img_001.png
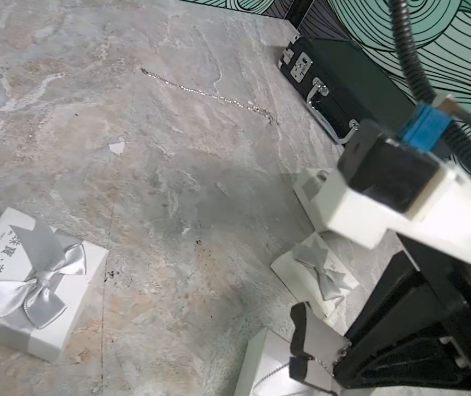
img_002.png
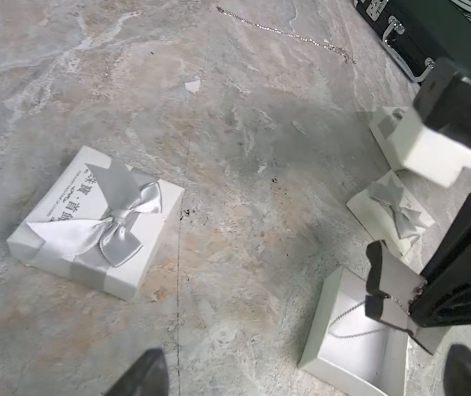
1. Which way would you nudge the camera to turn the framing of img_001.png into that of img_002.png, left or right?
Left.
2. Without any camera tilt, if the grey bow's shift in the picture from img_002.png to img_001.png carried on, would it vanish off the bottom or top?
Bottom.
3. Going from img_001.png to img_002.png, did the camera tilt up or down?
Down.
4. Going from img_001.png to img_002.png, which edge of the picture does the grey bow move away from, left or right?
Left.
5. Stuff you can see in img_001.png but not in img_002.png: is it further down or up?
Up.
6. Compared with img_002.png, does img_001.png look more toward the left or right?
Right.
